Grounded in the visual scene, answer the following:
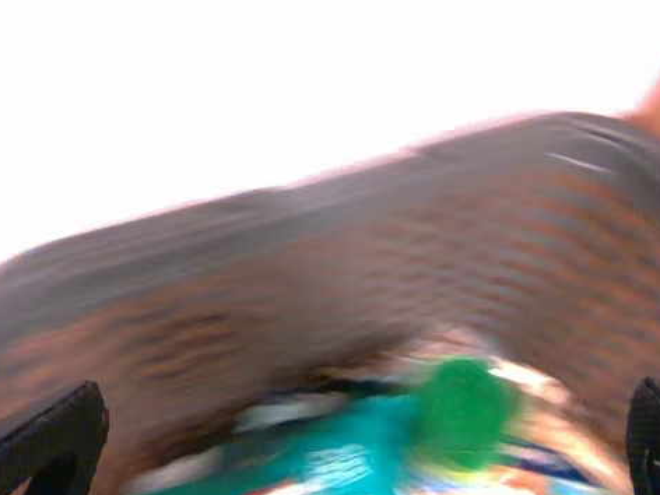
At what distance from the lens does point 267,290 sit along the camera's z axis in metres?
0.281

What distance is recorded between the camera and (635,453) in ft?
0.293

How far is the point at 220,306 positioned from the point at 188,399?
10.0 cm

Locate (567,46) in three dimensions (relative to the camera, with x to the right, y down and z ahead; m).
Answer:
(0.293, -0.248, 0.560)

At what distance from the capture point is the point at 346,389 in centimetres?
39.3

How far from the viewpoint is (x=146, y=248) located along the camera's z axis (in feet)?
0.747

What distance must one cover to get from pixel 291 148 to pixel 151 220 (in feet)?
0.945

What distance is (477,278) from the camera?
37.8cm

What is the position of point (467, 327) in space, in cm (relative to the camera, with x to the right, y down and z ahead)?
(13.6, 7.9, 44.9)

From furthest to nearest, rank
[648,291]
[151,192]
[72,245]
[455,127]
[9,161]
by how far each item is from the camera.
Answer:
[455,127]
[151,192]
[9,161]
[648,291]
[72,245]

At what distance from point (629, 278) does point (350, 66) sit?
0.311 m

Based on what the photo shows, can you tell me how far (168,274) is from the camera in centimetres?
23.9

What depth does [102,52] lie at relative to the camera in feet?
1.143

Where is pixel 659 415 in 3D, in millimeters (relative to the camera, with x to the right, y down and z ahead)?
(58, 30, 80)

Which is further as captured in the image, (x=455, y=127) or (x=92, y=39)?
(x=455, y=127)

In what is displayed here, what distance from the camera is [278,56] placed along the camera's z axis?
41.4cm

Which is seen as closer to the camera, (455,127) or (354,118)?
(354,118)

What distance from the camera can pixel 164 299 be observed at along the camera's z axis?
0.247 m

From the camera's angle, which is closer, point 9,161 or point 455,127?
point 9,161

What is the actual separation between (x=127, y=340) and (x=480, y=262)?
0.842 feet

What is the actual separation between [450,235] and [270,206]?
0.135m

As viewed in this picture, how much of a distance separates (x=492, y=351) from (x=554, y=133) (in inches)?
9.93

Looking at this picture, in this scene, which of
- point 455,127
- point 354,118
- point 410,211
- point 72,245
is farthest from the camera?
point 455,127
